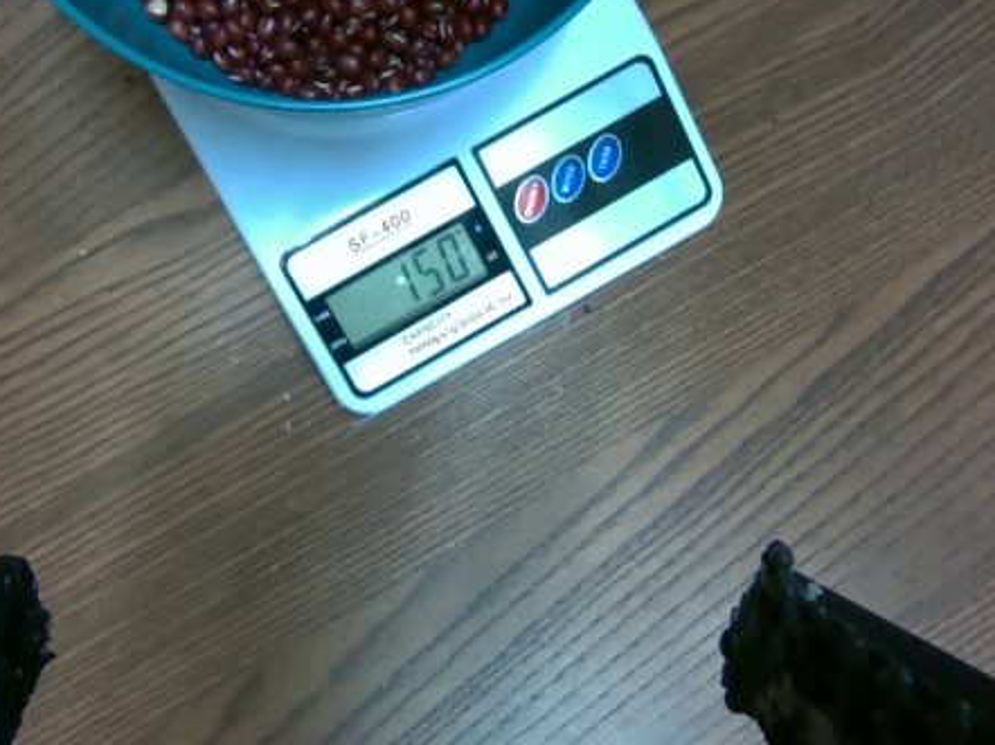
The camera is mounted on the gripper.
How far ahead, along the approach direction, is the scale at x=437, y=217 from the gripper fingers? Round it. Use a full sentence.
The axial distance from the jaws to the scale at x=437, y=217 is 16 centimeters.
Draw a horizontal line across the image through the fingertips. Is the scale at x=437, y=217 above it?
Yes.
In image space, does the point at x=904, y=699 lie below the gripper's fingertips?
Yes.
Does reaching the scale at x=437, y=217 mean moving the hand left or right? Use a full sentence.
In the photo, the scale at x=437, y=217 is found to the right of the gripper.
